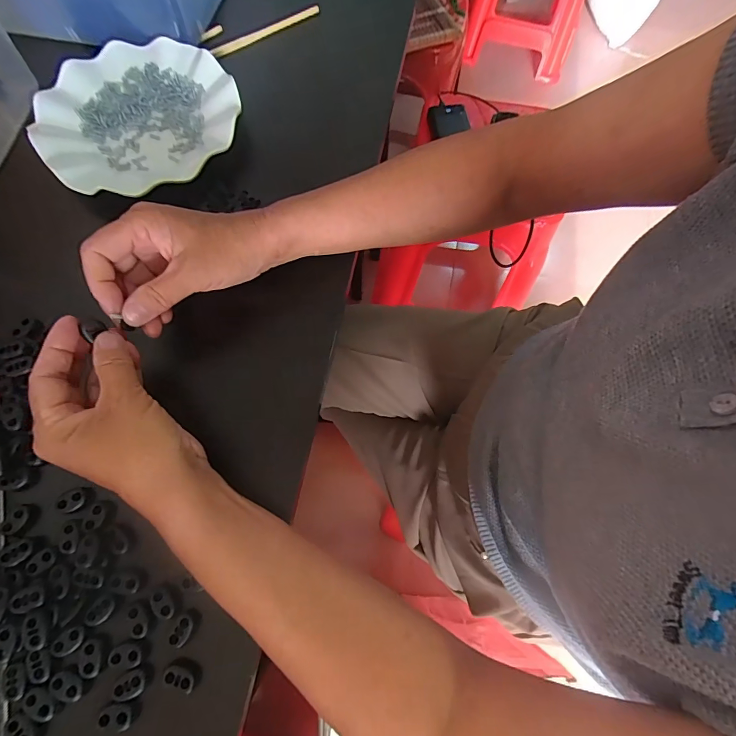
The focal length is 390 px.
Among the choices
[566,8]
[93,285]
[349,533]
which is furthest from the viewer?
[566,8]

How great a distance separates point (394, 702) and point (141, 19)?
0.630 m

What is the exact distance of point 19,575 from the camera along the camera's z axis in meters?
0.259

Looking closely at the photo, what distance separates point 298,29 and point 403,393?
0.437m

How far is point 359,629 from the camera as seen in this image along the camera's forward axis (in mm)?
218

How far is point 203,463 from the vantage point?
0.259 metres

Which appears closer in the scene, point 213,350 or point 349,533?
point 213,350

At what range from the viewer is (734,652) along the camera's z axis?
13.8cm

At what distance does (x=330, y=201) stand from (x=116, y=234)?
14.7 centimetres

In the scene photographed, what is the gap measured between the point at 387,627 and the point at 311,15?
1.965 feet

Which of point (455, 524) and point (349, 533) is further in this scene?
point (349, 533)

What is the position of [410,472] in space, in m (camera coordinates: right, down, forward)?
(0.048, 0.119, 0.449)

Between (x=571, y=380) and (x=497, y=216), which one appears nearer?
(x=571, y=380)

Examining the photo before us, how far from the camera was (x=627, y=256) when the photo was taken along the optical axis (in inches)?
10.50

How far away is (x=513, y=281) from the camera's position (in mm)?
923

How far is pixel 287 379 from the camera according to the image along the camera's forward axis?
1.190ft

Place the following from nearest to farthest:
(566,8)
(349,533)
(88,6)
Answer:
(88,6)
(349,533)
(566,8)

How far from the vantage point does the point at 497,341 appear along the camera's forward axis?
0.449 m

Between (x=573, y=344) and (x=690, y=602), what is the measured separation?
16.8 cm

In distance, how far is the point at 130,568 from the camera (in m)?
0.266

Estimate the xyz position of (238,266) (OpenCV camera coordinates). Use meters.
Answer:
(-0.093, -0.073, 0.283)

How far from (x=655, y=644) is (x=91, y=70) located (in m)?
0.613

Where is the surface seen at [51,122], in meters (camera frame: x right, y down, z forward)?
(-0.299, -0.232, 0.372)
